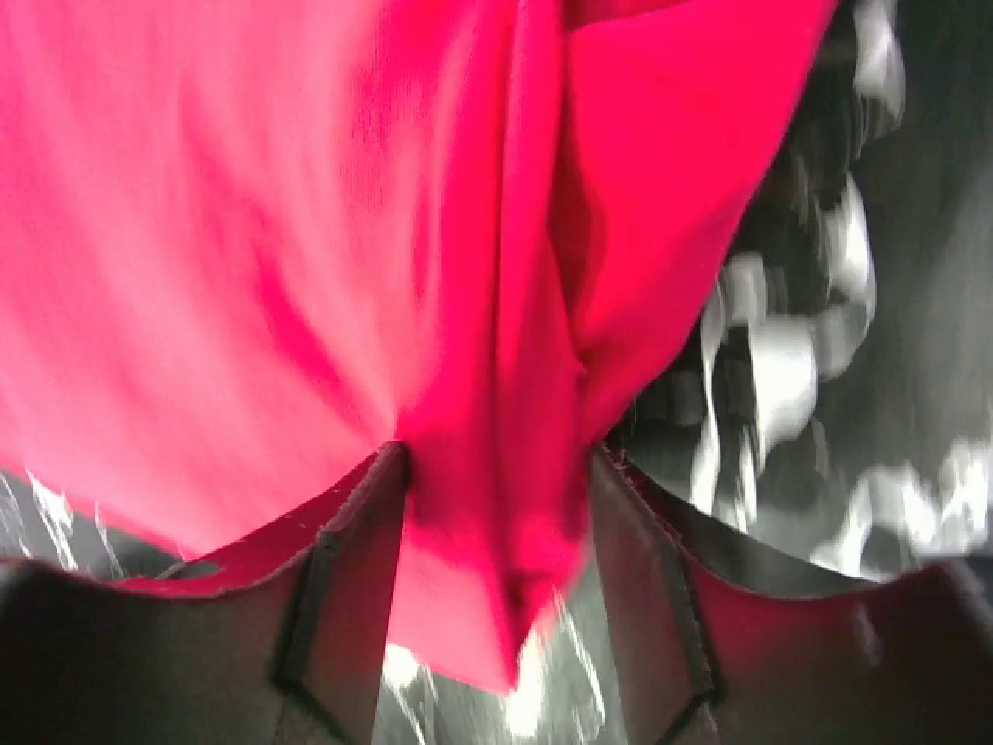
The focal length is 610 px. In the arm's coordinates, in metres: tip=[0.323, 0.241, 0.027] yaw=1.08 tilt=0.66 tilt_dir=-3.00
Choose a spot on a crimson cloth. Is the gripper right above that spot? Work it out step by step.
Crimson cloth: pixel (312, 232)
Going straight down, the gripper lands at: (495, 458)
Error right in the picture ≈ -0.048 m
Error up in the picture ≈ 0.053 m
Picture right, in the arm's axes = (cos(yaw), sin(yaw)) = (cos(1.08), sin(1.08)) = (0.471, 0.882)
Picture up, in the arm's axes = (-sin(yaw), cos(yaw)) = (-0.882, 0.471)
Move = error right · picture right + error up · picture up = -0.048 · (0.471, 0.882) + 0.053 · (-0.882, 0.471) = (-0.069, -0.017) m
Target = tip + move = (0.323, 0.241) + (-0.069, -0.017) = (0.254, 0.224) m
Distance to move = √((-0.069)² + (-0.017)²) = 0.071 m
Lined up (within 0.02 m)? 0.071 ≥ 0.02, so no
